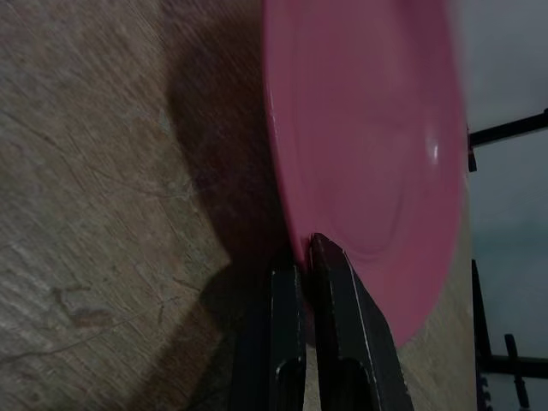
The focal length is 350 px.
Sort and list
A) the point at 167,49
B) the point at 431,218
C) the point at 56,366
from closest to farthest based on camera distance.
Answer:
the point at 56,366 → the point at 167,49 → the point at 431,218

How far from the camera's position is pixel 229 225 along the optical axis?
4.06 inches

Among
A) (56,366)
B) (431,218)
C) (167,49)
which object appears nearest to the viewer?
(56,366)

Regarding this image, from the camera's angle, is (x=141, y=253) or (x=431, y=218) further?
(x=431, y=218)

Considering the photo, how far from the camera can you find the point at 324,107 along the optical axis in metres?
0.130

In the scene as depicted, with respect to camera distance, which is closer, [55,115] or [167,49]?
[55,115]

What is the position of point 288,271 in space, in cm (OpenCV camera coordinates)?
(0.3, 1.6, 8.3)

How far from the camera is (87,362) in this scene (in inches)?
2.81

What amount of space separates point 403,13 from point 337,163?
0.112 m

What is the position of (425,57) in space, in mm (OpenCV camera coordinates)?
(90, -89, 212)

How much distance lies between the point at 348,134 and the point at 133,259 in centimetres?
10.1

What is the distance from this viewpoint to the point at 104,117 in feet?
0.271

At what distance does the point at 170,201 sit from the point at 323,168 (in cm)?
5.7

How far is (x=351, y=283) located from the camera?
3.14 inches

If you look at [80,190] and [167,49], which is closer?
[80,190]

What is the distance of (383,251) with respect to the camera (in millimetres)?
164

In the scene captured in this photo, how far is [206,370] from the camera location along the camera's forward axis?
0.089 metres

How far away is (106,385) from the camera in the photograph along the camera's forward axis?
7.3 cm

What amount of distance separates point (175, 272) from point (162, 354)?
20 millimetres

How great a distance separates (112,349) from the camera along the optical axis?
7.5 cm

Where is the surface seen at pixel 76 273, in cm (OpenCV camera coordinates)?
(-4.2, 1.5, 7.3)

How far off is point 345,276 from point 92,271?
0.056 meters
